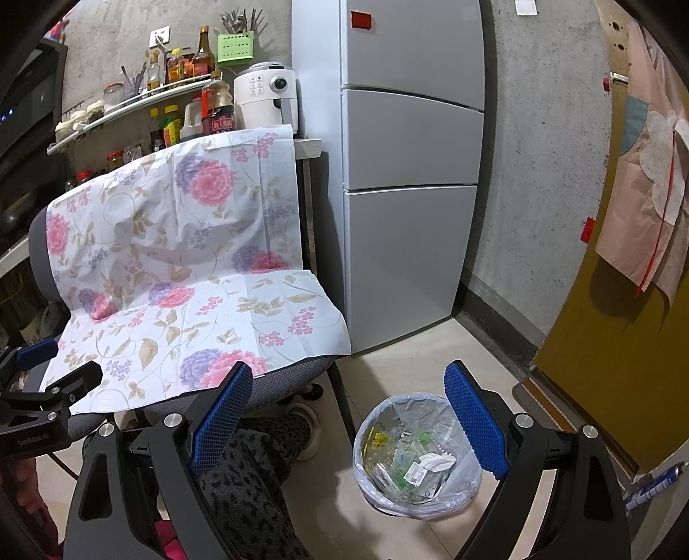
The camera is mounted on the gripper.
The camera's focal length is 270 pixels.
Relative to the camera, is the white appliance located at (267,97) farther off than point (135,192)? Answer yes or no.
Yes.
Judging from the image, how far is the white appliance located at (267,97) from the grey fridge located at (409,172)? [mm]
Around 508 mm.
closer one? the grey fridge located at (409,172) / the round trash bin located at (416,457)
The round trash bin.
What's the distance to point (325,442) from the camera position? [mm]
Around 687 mm.
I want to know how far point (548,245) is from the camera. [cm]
Around 66.2 cm.
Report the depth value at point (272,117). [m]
Around 0.682 m.
